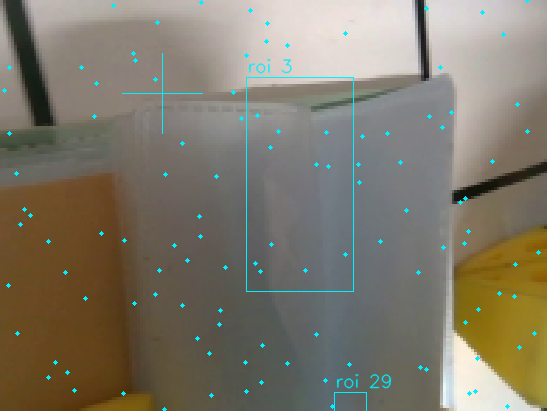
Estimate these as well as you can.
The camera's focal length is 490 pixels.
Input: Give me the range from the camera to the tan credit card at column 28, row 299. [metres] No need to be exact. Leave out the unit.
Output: 0.08
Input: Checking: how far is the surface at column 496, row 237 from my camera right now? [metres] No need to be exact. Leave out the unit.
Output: 0.16
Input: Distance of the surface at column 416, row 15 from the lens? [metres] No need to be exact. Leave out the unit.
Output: 0.13
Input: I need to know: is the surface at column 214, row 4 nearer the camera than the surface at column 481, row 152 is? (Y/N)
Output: Y.
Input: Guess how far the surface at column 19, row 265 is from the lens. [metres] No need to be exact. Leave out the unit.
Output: 0.08
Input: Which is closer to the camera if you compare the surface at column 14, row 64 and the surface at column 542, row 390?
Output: surface at column 14, row 64
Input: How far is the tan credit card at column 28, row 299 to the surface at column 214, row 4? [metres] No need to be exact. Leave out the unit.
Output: 0.07
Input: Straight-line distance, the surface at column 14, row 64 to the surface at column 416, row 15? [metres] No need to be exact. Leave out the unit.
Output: 0.10
